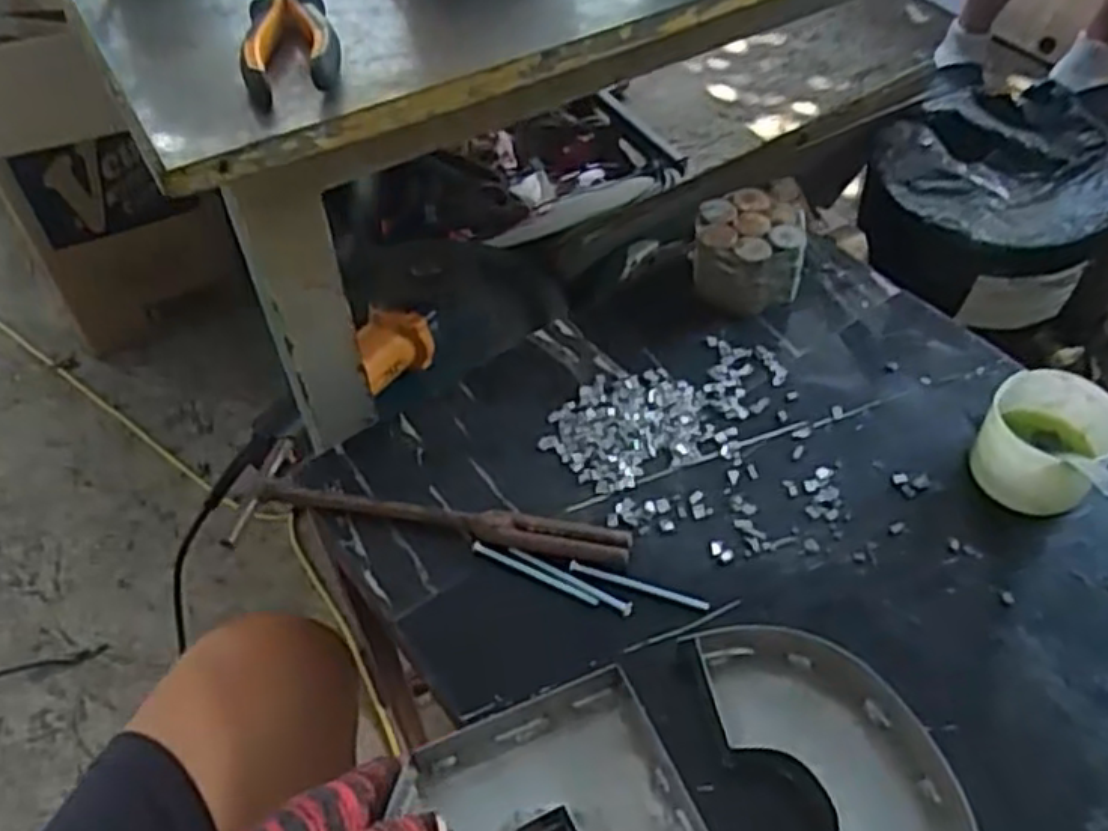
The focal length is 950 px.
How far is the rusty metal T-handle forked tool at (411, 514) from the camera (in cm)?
54.2
